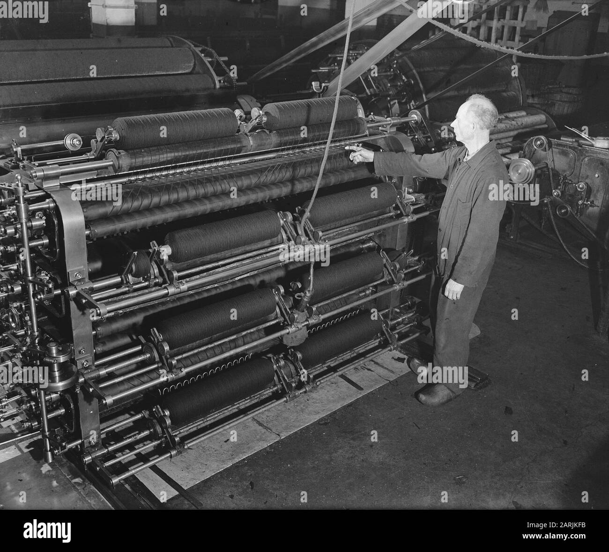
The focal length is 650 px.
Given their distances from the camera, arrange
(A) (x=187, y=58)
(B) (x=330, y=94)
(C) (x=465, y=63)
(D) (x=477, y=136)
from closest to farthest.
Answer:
(D) (x=477, y=136)
(B) (x=330, y=94)
(A) (x=187, y=58)
(C) (x=465, y=63)

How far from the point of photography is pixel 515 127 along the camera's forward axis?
6539 mm

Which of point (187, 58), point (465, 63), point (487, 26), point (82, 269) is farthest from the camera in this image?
point (487, 26)

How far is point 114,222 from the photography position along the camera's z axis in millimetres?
3062

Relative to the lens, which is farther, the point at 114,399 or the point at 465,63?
the point at 465,63

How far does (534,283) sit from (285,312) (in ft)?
9.77

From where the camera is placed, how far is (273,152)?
3789 mm

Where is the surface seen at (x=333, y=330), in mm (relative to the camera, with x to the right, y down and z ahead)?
(188, 354, 4262)

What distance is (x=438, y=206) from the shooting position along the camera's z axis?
15.1 feet

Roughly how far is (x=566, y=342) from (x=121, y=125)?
11.7 ft

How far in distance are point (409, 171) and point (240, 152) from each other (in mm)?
1156

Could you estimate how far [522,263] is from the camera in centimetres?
628

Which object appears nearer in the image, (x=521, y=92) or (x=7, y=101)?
(x=7, y=101)

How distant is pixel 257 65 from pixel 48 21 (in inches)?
118

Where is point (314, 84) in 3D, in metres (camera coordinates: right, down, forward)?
(0.06, -1.19, 4.07)

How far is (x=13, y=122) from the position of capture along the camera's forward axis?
4367 millimetres

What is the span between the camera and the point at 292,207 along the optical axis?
409cm

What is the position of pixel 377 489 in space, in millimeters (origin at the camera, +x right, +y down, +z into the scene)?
(371, 1085, 3334)

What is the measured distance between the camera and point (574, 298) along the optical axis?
5.59m

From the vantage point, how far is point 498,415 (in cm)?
399

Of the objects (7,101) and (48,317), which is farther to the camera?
(7,101)

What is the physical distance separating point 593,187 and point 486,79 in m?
1.93

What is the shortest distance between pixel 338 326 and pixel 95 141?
1953mm
